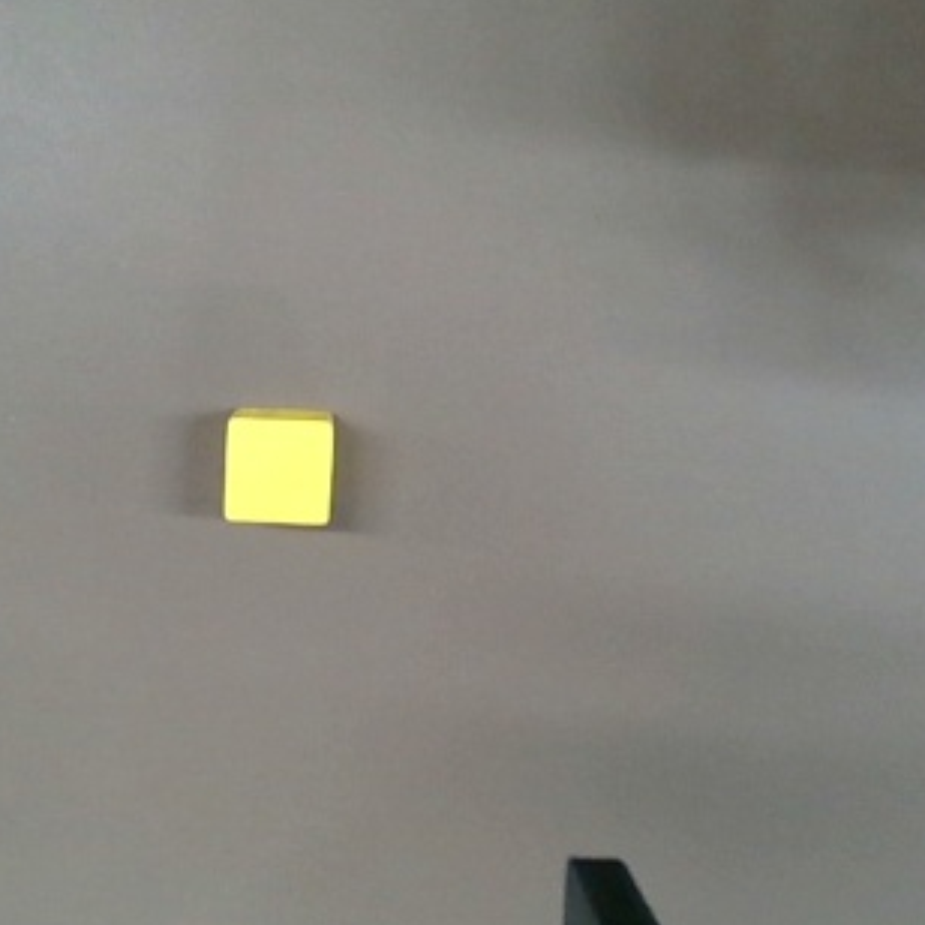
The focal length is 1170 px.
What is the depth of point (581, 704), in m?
0.613
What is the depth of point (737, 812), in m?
0.621
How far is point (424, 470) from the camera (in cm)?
59.6
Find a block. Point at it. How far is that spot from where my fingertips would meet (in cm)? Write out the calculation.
Where the fingertips would meet: at (234, 887), depth ~ 16.4 cm
Block: at (277, 470), depth ~ 54.4 cm
Forward = object depth - fingertip depth = 54.4 - 16.4 = 38.0 cm
Right of the fingertips ~ -0.5 cm
Down from the fingertips ~ -5.7 cm
Total distance = sqrt(forward**2 + right**2 + down**2) = sqrt(38.0**2 + (-0.5)**2 + (-5.7)**2) = 38.4 cm
